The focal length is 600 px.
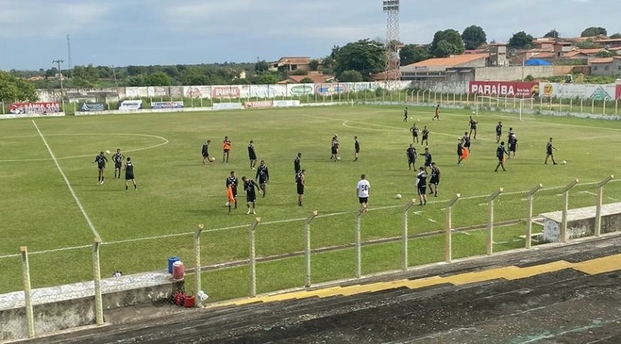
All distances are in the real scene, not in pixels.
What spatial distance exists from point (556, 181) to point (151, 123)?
153ft

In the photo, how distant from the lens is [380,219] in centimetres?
2036

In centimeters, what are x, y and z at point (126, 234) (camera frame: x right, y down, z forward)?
(-588, 200, 1938)

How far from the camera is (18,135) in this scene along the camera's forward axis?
5288cm

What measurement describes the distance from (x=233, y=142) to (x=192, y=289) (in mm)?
31979

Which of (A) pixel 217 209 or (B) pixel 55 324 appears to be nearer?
(B) pixel 55 324

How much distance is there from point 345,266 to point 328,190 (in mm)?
10661

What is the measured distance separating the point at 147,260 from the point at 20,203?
10.8 m

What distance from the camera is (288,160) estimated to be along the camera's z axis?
117 feet

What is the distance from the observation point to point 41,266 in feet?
52.0

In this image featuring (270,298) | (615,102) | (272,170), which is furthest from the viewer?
(615,102)

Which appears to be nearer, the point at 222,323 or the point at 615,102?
the point at 222,323

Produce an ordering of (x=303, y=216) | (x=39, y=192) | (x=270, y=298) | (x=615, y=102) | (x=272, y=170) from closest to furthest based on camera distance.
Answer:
(x=270, y=298), (x=303, y=216), (x=39, y=192), (x=272, y=170), (x=615, y=102)

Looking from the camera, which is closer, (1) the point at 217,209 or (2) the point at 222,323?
(2) the point at 222,323

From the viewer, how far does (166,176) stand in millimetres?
30594

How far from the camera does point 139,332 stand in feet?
33.0

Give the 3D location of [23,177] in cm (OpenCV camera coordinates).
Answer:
(-1466, 26, 3094)

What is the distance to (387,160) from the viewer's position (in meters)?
34.8

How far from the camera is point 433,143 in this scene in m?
42.7

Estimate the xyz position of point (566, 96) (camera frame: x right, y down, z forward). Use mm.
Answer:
(29595, -8774, 69938)

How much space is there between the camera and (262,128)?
5678 centimetres

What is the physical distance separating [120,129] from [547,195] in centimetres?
4413

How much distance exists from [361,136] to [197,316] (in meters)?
38.2
